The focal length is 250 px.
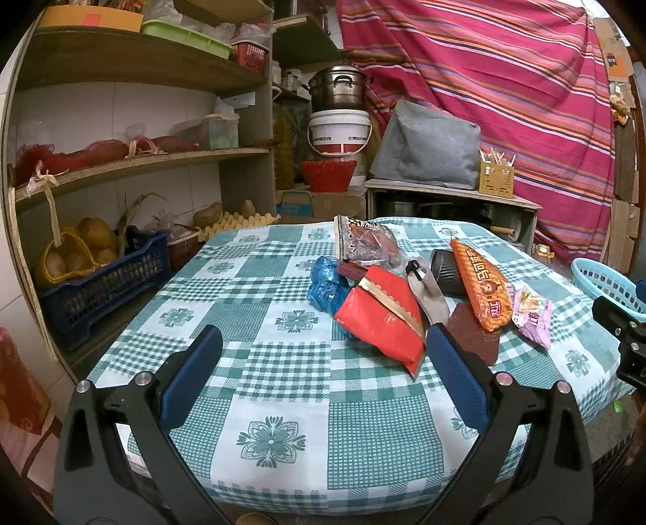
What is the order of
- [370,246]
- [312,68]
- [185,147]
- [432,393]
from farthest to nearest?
[312,68], [185,147], [370,246], [432,393]

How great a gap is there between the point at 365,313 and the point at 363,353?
0.153 ft

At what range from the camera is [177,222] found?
0.773m

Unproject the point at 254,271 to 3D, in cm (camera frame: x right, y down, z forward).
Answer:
(-11.4, 2.3, 40.2)

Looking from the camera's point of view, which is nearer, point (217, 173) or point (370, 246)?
point (370, 246)

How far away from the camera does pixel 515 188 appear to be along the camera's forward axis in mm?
1001

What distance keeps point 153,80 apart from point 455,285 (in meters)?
0.939

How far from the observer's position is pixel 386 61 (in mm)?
1019

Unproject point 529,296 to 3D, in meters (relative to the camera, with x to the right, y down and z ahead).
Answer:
(0.290, 0.055, 0.258)

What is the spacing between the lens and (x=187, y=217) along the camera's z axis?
32.32 inches

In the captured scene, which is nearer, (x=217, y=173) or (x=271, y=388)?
(x=271, y=388)

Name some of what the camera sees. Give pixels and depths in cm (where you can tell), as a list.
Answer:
- red packet [381, 318]: 20.5 cm
- checked tablecloth [257, 364]: 21.4 cm
- orange snack bag [480, 282]: 24.4 cm
- clear bag [369, 242]
- pink wrapper [532, 317]: 20.9 cm
- blue crumpled wrapper [325, 282]: 29.0 cm

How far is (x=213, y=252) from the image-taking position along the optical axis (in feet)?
1.583

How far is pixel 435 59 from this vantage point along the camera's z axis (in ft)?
2.897

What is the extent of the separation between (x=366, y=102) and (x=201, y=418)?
4.350 feet

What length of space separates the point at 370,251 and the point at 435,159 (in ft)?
2.539

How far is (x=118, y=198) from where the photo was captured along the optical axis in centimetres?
52.3

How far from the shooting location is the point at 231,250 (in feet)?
1.608
